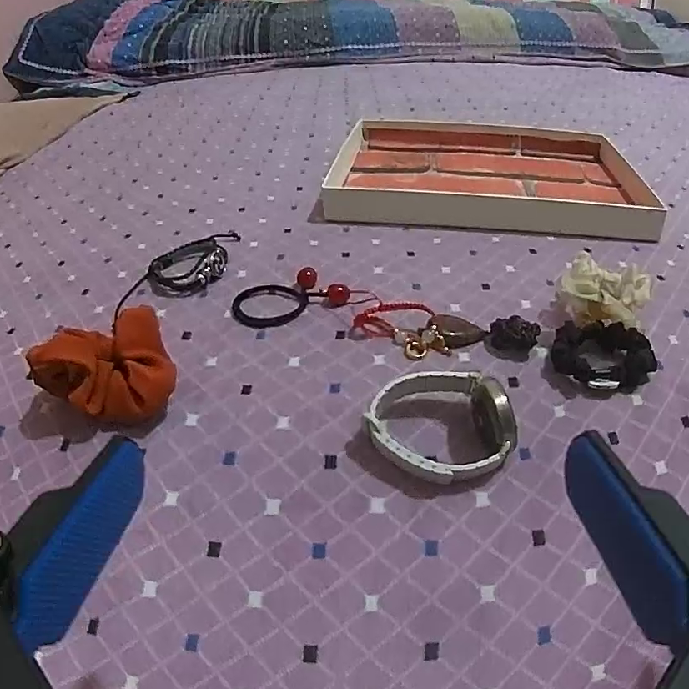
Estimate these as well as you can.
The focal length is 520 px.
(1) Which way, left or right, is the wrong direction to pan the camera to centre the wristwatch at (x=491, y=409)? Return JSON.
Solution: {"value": "left"}
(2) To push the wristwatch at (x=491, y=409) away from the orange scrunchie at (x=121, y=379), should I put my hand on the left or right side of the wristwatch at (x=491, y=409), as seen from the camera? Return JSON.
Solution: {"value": "left"}
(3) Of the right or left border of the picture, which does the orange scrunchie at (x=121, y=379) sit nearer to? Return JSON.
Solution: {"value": "left"}
